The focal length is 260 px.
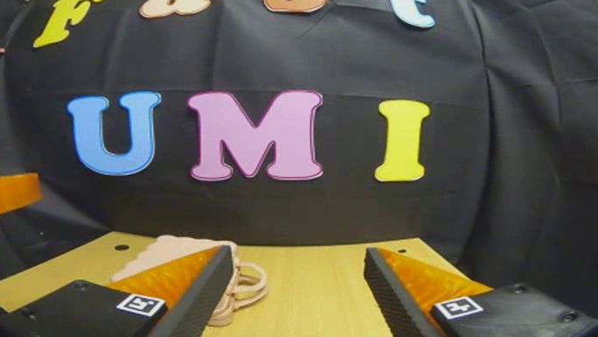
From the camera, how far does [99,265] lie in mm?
508

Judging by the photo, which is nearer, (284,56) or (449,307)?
(449,307)

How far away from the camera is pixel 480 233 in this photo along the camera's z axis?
0.770 m

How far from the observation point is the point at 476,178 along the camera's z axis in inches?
30.66

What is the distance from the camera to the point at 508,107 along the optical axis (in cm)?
65.1

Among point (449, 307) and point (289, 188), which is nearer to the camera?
point (449, 307)

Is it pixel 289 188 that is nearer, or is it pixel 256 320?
pixel 256 320

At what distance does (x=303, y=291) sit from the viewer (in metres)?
0.537

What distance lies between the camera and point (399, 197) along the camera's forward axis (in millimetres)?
766

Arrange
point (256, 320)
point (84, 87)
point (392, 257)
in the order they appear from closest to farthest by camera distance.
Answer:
point (392, 257) → point (256, 320) → point (84, 87)

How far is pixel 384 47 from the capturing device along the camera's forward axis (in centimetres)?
64.7

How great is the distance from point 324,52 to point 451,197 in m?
0.675

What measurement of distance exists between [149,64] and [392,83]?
2.321 feet

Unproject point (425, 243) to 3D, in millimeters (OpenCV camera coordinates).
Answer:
(457, 308, 830)

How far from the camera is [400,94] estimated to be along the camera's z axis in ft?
2.246

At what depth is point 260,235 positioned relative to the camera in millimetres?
765

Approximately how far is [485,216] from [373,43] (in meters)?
0.779

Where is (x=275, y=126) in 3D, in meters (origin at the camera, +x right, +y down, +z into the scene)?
(-0.060, -0.122, 0.674)

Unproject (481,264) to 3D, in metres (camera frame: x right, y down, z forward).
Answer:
(0.704, 0.426, 0.738)

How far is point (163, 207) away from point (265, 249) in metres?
0.344

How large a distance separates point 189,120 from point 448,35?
2.887 feet

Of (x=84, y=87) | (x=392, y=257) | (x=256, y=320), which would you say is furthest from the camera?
(x=84, y=87)

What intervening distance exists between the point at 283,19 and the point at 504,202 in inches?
38.39
